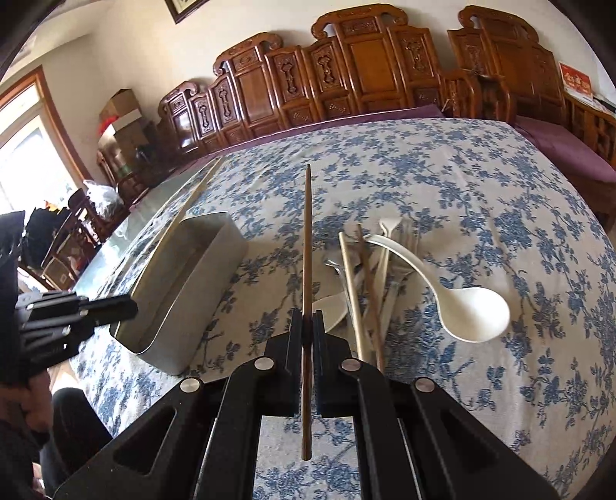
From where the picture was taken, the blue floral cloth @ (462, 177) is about 27.9 cm away.
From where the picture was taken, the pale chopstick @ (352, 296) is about 19.2 cm away.
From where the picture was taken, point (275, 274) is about 26.2 cm away.
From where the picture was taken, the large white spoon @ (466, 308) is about 15.7 cm away.
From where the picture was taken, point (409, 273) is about 20.6 cm away.
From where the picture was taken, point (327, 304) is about 20.9 cm away.
